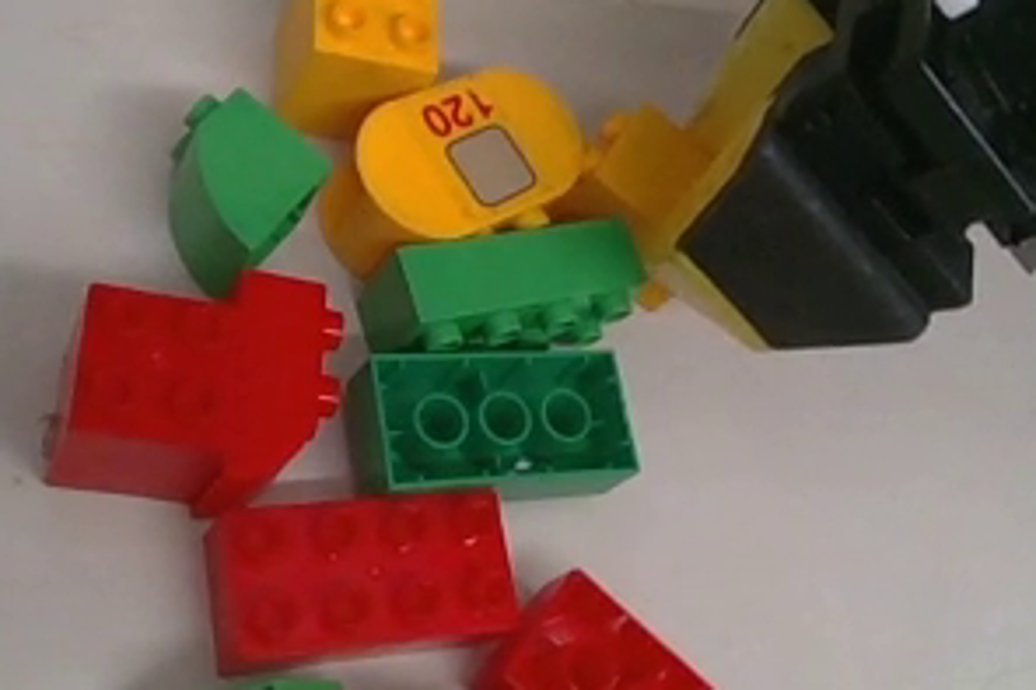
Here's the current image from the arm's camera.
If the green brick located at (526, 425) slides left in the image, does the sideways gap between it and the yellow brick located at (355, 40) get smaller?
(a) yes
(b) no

a

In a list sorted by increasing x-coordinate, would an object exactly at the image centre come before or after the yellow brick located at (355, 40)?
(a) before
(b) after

b

